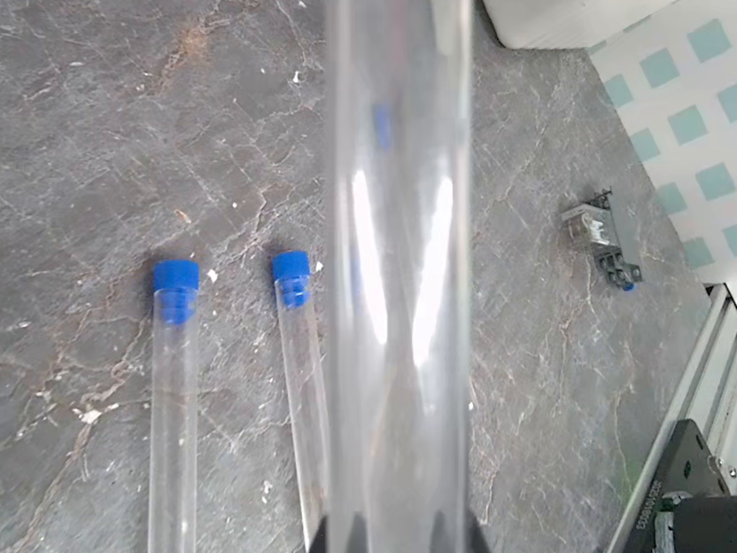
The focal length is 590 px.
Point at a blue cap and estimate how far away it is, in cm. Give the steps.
Location: (174, 274)
Edge pixels: (176, 260), (176, 324)
Apparent span = 324 − 260 = 64 px
Real span ≈ 2.2 cm
Distance = focal length × real span / apparent span = 590 × 2.2 / 64 = 20.3 cm
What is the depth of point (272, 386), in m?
0.237
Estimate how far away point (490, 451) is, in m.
0.308
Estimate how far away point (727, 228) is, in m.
0.597
